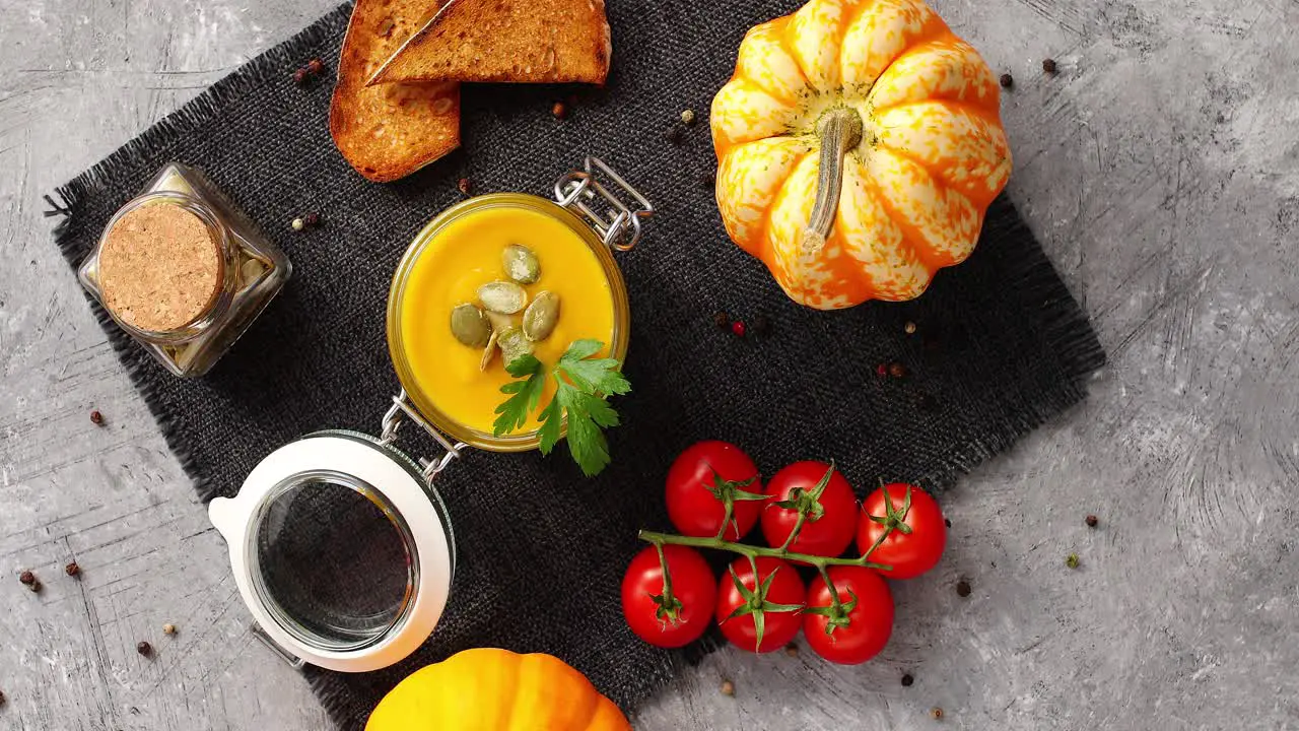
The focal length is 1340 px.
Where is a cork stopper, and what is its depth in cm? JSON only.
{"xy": [160, 267], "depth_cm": 52.5}
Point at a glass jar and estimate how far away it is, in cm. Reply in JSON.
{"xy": [380, 503], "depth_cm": 49.9}
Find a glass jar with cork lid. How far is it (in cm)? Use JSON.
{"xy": [184, 271], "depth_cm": 52.4}
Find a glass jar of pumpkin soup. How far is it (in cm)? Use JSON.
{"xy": [501, 305], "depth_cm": 49.3}
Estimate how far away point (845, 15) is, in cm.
49.9
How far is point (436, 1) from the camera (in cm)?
56.2
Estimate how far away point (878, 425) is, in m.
0.565
